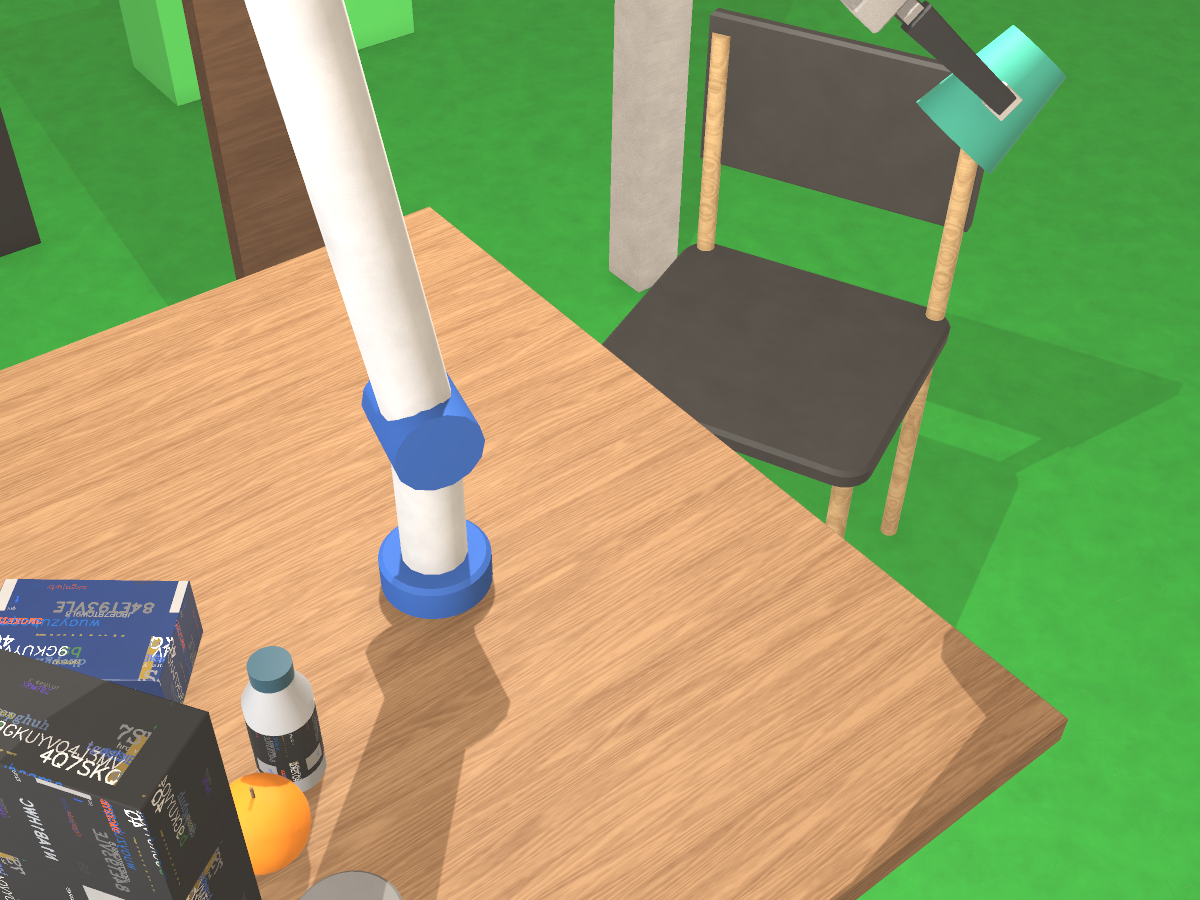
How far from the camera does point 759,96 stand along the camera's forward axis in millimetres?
2022

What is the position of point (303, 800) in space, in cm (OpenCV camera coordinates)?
(-19.9, 23.5, 93.9)

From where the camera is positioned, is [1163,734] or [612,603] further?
[1163,734]

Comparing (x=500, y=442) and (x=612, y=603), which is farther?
(x=500, y=442)

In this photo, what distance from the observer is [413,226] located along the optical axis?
1.54 m

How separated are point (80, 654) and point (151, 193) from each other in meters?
2.38

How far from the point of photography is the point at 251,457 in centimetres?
125.5

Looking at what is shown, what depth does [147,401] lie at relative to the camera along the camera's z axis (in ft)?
4.30

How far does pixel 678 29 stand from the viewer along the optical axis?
101.15 inches

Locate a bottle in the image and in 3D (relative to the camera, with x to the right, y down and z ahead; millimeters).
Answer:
(282,719), at (-213, 181, 939)

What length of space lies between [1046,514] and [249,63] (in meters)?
1.52

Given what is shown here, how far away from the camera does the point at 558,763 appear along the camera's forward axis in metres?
1.02

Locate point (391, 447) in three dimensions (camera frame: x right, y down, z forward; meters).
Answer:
(-0.149, -0.002, 0.997)

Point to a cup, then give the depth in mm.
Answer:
(976, 117), 1047 mm

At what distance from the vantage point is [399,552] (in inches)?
44.20

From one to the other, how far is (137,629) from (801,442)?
106.5 centimetres

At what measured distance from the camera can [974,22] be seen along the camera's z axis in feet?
12.77

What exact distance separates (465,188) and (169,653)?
2322 millimetres

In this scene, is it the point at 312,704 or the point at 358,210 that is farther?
the point at 312,704
